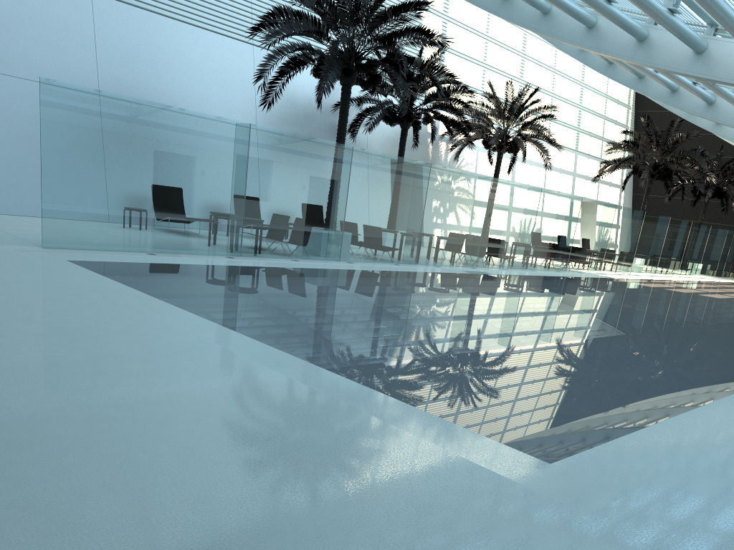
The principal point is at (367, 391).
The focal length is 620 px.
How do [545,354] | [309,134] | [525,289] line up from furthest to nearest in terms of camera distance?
[309,134] → [525,289] → [545,354]

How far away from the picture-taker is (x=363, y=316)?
8665 millimetres

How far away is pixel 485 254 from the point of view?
761 inches

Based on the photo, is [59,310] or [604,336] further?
[604,336]

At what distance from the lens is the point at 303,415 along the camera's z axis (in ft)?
14.2

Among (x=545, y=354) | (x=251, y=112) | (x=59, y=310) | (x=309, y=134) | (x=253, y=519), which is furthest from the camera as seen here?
(x=309, y=134)

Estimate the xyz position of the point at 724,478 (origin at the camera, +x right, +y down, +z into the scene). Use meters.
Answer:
(2.43, 0.60, 4.25)

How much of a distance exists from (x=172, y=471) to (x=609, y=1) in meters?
9.26

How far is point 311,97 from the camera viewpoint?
21453 millimetres

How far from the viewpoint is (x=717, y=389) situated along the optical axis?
7.18 meters

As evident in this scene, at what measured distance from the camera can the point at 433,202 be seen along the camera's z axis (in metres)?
17.0

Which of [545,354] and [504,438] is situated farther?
[545,354]

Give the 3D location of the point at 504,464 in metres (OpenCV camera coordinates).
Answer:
(0.89, 0.47, 4.03)

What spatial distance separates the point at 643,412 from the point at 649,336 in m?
5.30

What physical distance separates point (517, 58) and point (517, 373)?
28.6 m

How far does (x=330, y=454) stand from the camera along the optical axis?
3.74 m

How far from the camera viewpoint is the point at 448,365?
21.4ft

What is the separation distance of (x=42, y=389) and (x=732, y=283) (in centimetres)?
3551

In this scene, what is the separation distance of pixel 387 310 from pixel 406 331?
4.94 feet

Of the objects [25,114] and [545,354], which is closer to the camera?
[545,354]

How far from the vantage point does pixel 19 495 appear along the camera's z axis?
9.23ft

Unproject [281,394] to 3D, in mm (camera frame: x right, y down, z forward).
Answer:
(-647, 23, 4718)

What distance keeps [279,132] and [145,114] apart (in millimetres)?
2924
